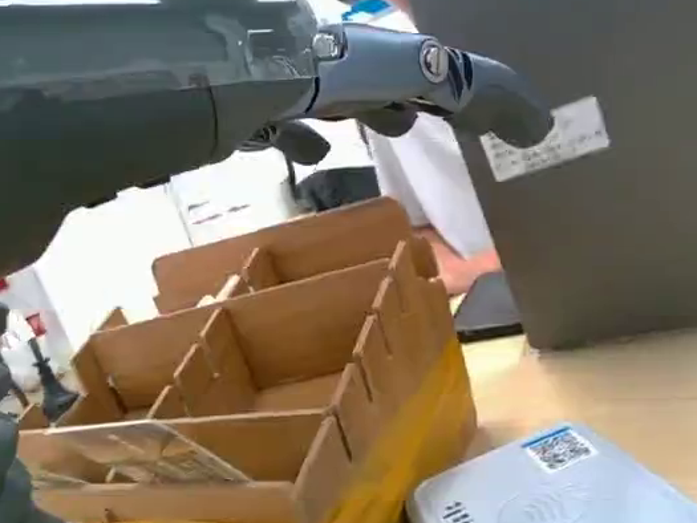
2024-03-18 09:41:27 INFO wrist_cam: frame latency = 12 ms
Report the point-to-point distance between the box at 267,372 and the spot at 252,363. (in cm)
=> 1.1
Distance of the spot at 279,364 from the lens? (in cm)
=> 36.6
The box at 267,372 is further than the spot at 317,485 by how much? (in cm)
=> 17.0
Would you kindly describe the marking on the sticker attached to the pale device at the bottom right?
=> It has a black-and-white QR code with a blue strip above it.
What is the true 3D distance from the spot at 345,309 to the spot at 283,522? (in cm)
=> 15.6
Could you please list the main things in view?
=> There is a dark robotic hand, a brown divided cardboard box, a pale device with a sticker, and a dark upright panel with a white label.
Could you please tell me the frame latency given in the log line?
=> 12 ms
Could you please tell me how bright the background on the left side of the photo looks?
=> Very bright and washed out
